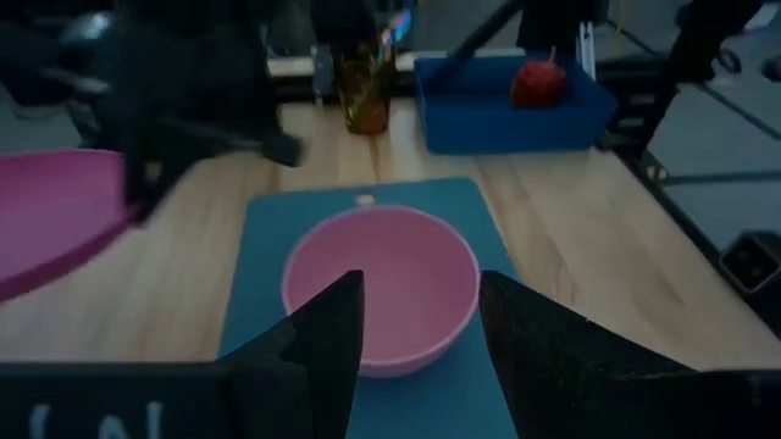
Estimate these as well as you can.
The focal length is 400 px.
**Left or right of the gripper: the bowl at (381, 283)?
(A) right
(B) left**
(B) left

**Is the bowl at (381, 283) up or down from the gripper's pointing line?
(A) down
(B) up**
(A) down

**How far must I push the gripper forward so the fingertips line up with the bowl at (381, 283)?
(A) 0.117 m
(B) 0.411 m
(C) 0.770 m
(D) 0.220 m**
(D) 0.220 m

